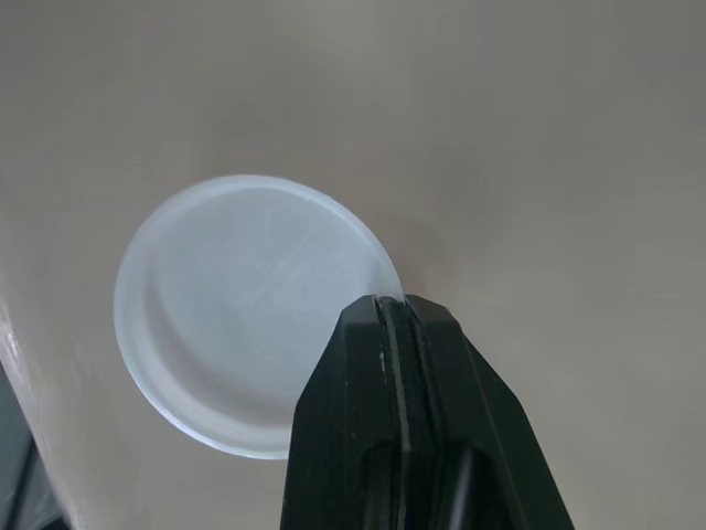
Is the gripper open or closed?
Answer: The gripper is closed.
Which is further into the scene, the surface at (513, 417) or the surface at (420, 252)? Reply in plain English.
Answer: The surface at (420, 252) is farther.
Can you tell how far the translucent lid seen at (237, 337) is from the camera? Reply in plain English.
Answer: 10.7 cm from the camera.
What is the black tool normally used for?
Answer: It is normally used for picking up and holding things.
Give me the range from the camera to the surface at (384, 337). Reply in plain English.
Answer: Around 7.1 cm.
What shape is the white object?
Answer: Round, like a disc
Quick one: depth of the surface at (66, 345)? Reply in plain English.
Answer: It's about 15.6 cm away.
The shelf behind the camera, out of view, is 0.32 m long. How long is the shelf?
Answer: The shelf is 0.32 m long.
